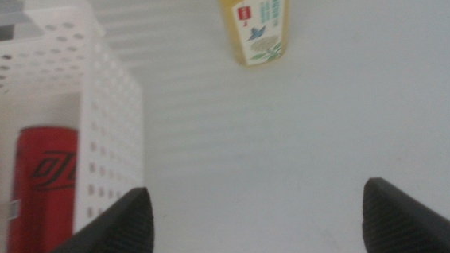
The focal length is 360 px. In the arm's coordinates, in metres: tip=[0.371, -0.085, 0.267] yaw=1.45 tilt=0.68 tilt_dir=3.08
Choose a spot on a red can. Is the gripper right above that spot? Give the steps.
Red can: at (43, 188)
Where the gripper would land: (269, 226)
Offset right in the image ≈ -0.181 m
Offset up in the image ≈ 0.032 m
Image right, in the arm's axes = (cos(yaw), sin(yaw)) = (cos(1.45), sin(1.45)) = (0.121, 0.993)
Image up, in the arm's axes = (-sin(yaw), cos(yaw)) = (-0.993, 0.121)
Move = offset right × image right + offset up × image up = -0.181 × (0.121, 0.993) + 0.032 × (-0.993, 0.121) = (-0.054, -0.176) m
Target = tip + move = (0.371, -0.085) + (-0.054, -0.176) = (0.317, -0.261) m
Distance to move = √((-0.054)² + (-0.176)²) = 0.184 m
Lined up (within 0.02 m)? 0.184 ≥ 0.02, so no
